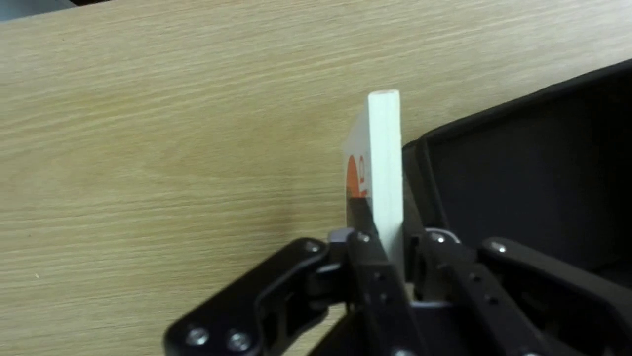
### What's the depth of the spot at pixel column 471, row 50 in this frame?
288 millimeters

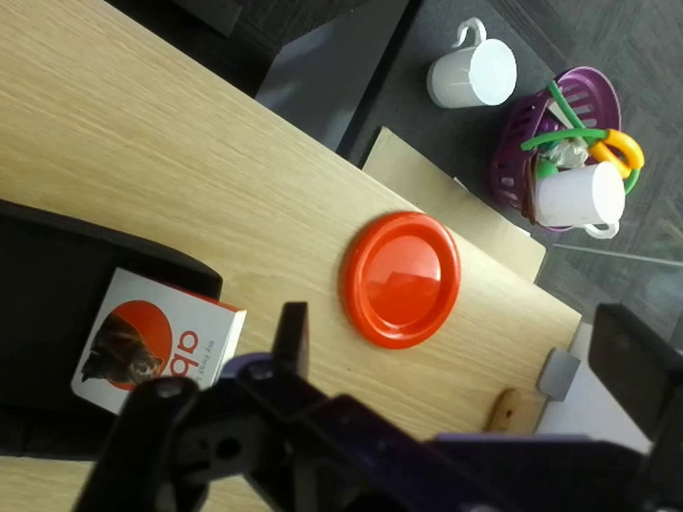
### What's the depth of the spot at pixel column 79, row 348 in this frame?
381 millimeters

